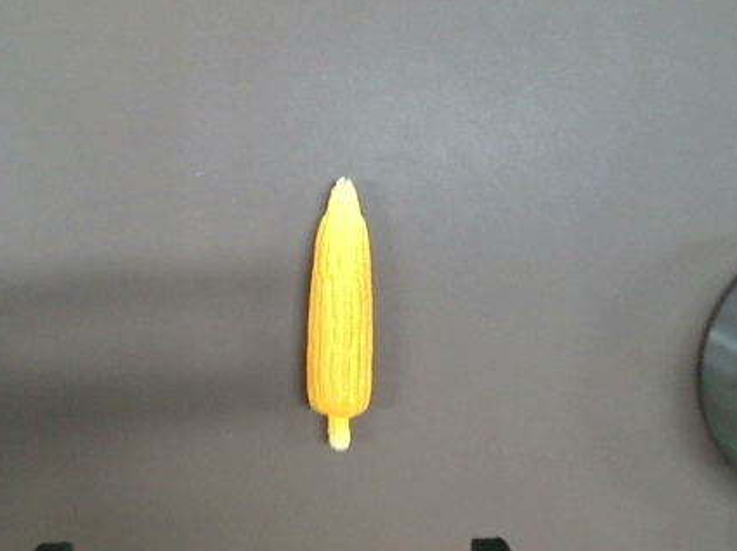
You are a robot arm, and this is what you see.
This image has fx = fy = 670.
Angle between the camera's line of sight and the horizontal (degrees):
82°
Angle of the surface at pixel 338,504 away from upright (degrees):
90°
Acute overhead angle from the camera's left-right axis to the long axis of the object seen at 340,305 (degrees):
89°
